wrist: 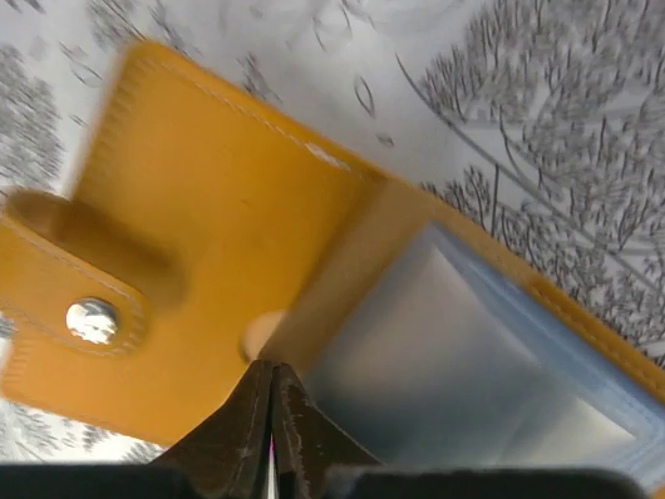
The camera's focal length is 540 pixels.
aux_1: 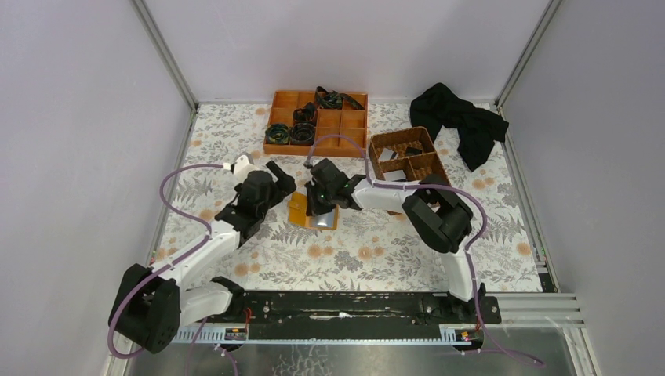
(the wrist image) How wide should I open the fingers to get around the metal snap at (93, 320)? 0.011 m or so.
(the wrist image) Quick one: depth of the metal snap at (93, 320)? I'd estimate 0.113 m.
